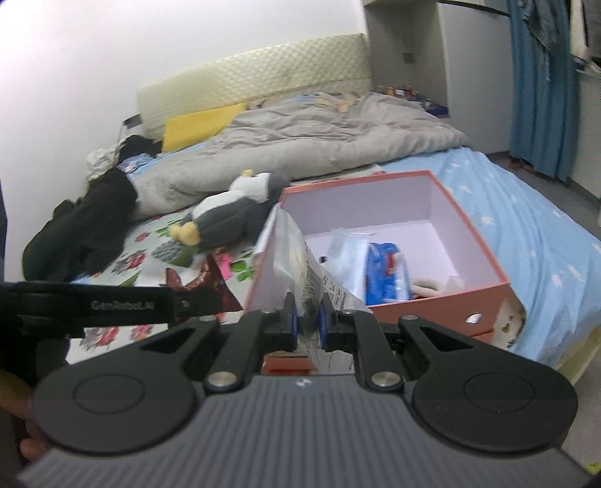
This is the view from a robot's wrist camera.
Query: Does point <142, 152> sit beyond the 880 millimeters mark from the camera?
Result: Yes.
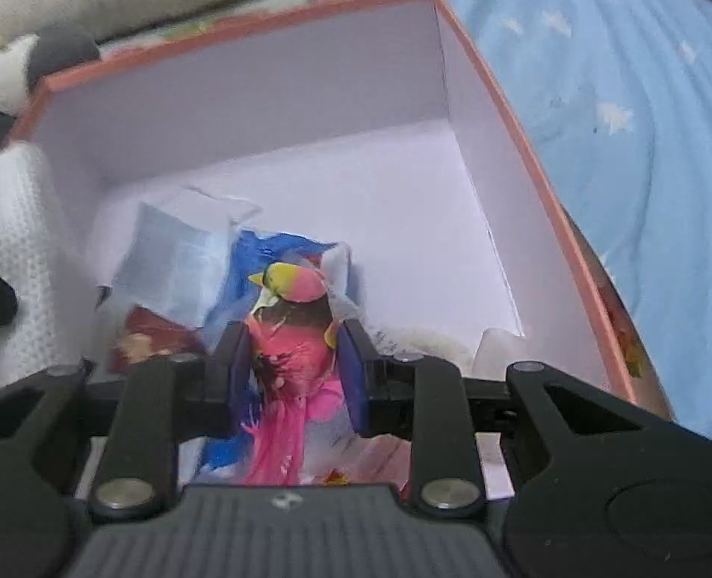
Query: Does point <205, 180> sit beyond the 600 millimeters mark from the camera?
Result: No.
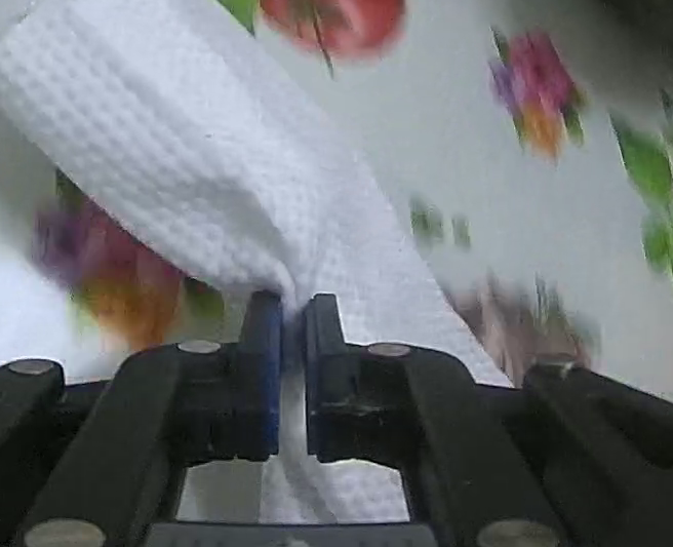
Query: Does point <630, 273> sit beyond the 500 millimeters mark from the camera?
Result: No.
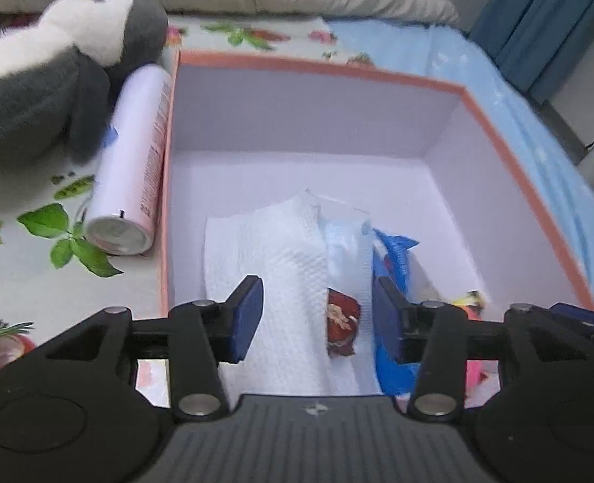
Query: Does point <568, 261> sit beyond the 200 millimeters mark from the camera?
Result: Yes.
